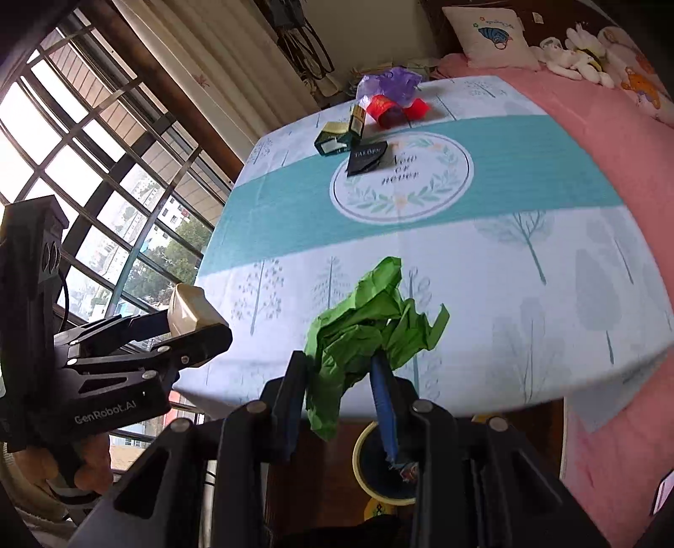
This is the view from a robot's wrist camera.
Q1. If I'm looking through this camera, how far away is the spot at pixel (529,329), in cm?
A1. 17 centimeters

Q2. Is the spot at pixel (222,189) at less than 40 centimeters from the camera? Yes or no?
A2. No

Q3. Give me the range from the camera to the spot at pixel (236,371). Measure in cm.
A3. 27 centimeters

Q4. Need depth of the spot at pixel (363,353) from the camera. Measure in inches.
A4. 5 inches

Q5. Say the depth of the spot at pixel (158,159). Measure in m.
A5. 0.58 meters

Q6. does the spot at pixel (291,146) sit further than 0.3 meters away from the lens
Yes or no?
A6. Yes

